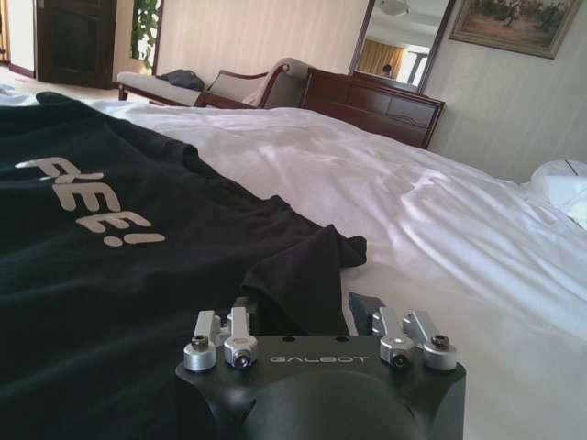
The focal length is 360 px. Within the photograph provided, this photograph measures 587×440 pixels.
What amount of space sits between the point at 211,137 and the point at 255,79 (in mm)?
3302

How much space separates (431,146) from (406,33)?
982 millimetres

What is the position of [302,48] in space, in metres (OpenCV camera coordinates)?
(0.120, -1.687, 3.469)

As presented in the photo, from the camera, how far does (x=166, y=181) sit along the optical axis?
40.1 centimetres

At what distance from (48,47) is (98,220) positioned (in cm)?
481.0

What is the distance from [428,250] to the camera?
1.487 ft

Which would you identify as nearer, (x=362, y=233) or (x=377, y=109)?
(x=362, y=233)

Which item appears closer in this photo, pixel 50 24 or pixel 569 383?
pixel 569 383

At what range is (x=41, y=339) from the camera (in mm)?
185

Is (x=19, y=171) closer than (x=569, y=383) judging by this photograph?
No

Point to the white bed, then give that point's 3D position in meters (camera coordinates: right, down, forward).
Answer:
[440,230], at (0.215, 0.012, 0.512)

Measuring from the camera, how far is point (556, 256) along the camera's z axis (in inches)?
20.74

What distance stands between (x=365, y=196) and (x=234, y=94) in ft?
11.350

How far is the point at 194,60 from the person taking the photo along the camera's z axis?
13.022 feet

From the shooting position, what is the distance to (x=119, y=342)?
19.8cm

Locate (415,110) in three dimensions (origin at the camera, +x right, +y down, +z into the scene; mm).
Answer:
(981, -869, 2788)

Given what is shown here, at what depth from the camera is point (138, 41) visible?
181.52 inches

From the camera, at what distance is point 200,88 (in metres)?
3.615

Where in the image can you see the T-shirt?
(303, 266)
